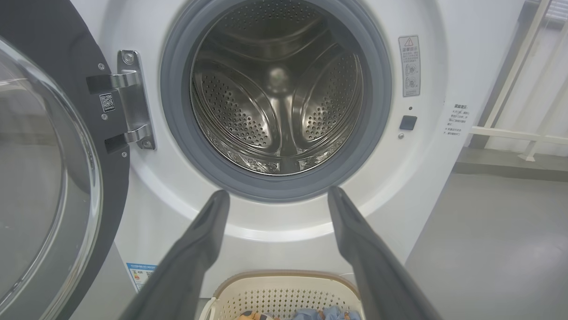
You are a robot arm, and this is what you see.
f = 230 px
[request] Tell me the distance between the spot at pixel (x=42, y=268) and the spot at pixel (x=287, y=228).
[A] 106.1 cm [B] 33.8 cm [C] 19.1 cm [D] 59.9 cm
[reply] [B]
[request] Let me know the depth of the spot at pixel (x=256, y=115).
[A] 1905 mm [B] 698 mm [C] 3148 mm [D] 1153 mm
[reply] [B]
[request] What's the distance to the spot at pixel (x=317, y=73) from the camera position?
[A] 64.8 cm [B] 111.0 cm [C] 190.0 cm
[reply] [A]
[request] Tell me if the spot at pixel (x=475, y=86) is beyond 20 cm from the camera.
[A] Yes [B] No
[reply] [A]
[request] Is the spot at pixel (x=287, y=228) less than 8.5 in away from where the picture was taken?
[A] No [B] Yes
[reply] [A]
